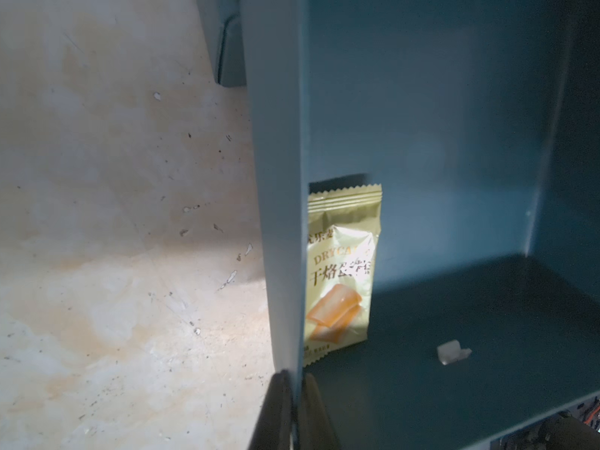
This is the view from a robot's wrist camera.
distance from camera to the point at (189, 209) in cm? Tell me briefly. The point at (189, 209) sits about 16.0 cm away.
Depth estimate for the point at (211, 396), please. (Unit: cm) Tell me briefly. Close to 18.0 cm.
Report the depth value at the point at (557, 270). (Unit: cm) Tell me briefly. It's roughly 15.5 cm from the lens.
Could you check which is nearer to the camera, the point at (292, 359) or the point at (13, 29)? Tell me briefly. It's the point at (292, 359).
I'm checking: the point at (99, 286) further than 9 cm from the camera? Yes.
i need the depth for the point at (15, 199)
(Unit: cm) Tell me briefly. I'd estimate 12.5 cm.
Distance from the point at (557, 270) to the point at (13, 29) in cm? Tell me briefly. My estimate is 31.6 cm.
